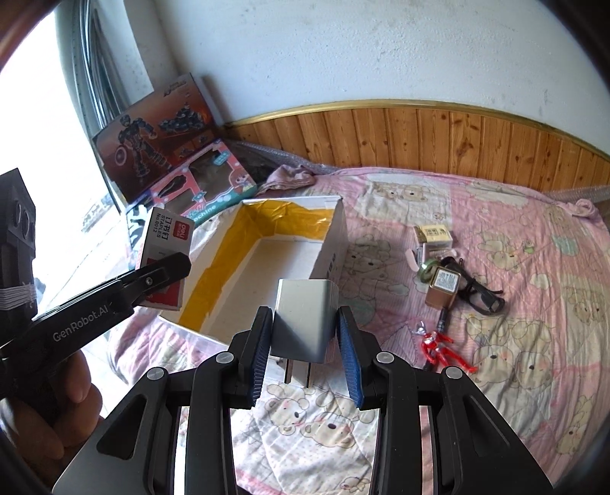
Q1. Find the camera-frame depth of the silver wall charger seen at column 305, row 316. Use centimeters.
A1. About 11.2 cm.

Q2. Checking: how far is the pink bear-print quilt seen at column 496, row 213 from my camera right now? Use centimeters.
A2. About 43.6 cm.

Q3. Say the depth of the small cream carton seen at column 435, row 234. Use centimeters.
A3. About 41.8 cm.

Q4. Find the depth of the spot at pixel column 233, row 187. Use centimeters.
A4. About 67.5 cm.

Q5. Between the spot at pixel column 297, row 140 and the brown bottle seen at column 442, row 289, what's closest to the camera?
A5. The brown bottle seen at column 442, row 289.

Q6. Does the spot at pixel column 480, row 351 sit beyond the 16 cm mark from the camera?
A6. Yes.

